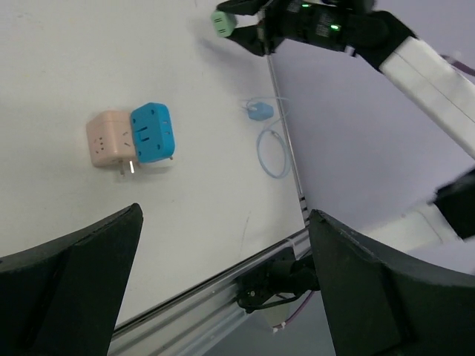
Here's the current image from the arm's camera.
1. So is the blue plug at pixel [154, 140] left of the fingers, or right of them?
left
2. Give me the range from the camera to the blue plug at pixel [154, 140]. Report lengths in centimeters.
32.8 centimetres
